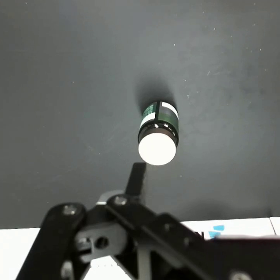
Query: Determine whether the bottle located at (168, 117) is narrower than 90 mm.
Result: yes
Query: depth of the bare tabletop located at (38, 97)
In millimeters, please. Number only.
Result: 499
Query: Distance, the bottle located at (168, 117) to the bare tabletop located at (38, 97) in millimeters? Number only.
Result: 237
